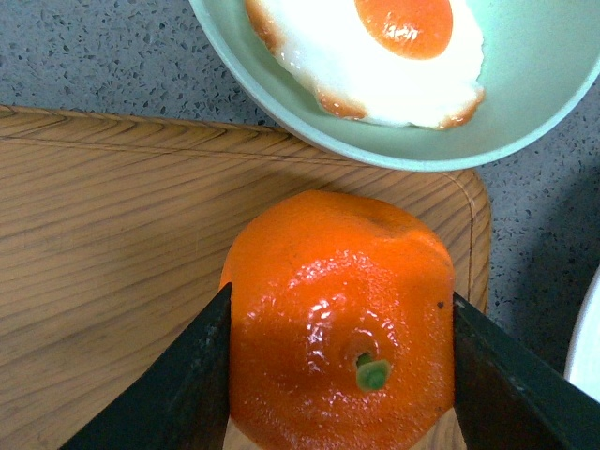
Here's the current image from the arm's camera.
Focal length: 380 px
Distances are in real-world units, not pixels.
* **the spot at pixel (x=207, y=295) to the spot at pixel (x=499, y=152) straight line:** 10 cm
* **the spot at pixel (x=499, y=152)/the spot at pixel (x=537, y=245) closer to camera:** the spot at pixel (x=499, y=152)
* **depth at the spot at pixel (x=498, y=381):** 7 cm
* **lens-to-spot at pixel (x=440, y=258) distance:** 9 cm
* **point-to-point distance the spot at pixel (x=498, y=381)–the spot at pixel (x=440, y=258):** 3 cm
